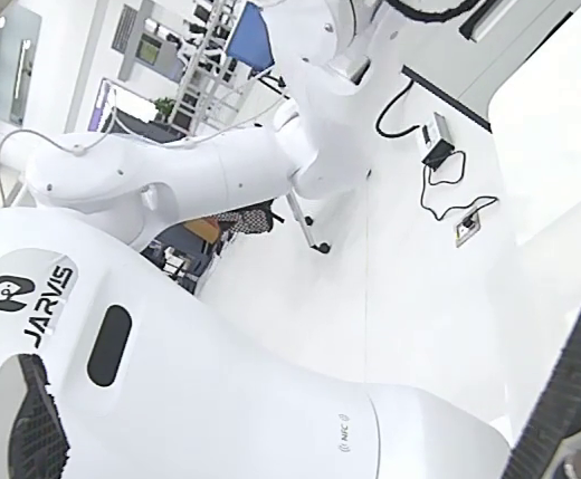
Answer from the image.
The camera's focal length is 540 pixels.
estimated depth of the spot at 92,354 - 0.38 meters.
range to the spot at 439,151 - 2.45 meters.
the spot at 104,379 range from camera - 0.38 meters.
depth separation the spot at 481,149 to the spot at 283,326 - 1.21 meters.
